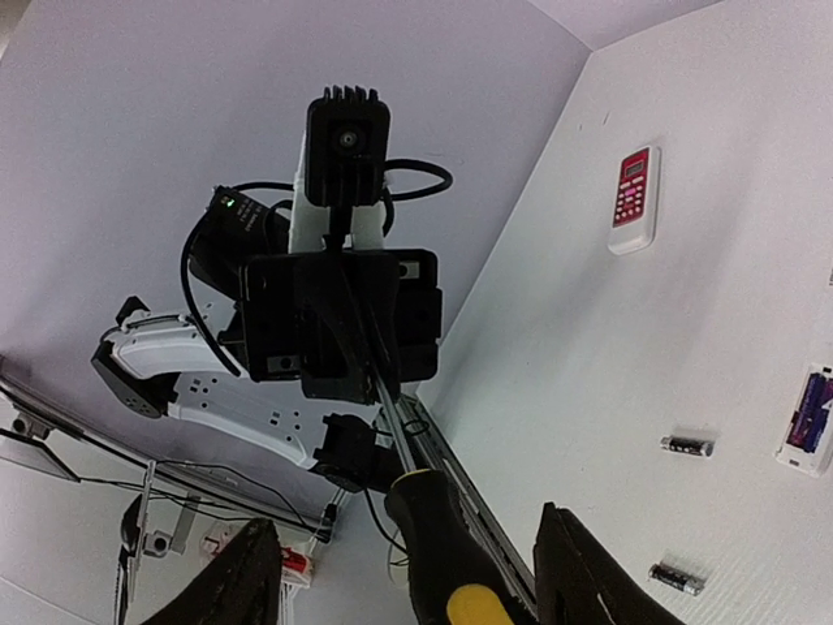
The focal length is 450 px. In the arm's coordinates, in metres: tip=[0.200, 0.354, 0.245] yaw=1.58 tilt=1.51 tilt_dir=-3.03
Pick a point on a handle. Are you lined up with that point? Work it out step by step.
Handle: at (436, 535)
Going straight down, the gripper lands at: (772, 585)
Offset right in the picture: about 0.016 m (measured in the arm's xy plane; from this camera angle, the point appears left of the landing spot)
Offset up in the picture: about -0.006 m (measured in the arm's xy plane; from this camera angle, the point appears above the landing spot)
Picture right, in the arm's axes = (cos(yaw), sin(yaw)) = (cos(1.58), sin(1.58)) = (-0.009, 1.000)
Picture up, in the arm's axes = (-sin(yaw), cos(yaw)) = (-1.000, -0.009)
Move = offset right * picture right + offset up * picture up = 0.016 * (-0.009, 1.000) + (-0.006) * (-1.000, -0.009) = (0.006, 0.016) m
New position = tip + move = (0.200, 0.354) + (0.006, 0.016) = (0.206, 0.370) m
Distance to move = sqrt(0.006^2 + 0.016^2) = 0.017 m
Lined up (within 0.02 m)? 0.017 < 0.02, so yes
